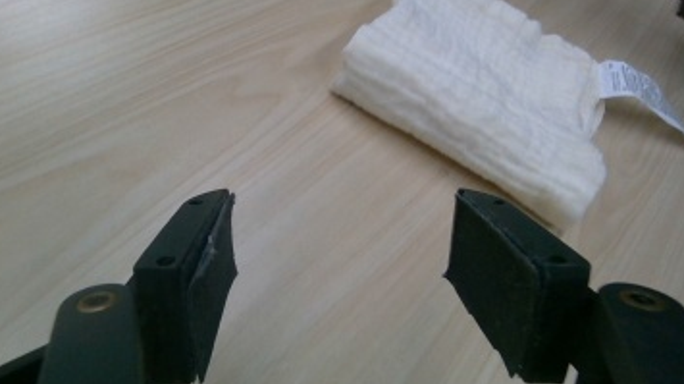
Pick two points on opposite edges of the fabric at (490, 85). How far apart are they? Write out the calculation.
True size ~ 13.5 cm
Endpoints: (379, 18), (600, 153)
Size in pixels = sqrt((600 - 379)**2 + (153 - 18)**2) = 259 px
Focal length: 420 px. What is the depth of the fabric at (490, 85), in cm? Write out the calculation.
Depth = focal length * true size / size in pixels = 420 * 13.5 / 259 = 21.9 cm
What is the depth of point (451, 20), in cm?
25.6
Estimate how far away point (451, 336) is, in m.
0.172
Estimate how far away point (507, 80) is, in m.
0.250
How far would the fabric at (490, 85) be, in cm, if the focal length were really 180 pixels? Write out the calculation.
Depth = focal length * true size / size in pixels = 180 * 13.5 / 259 = 9.4 cm
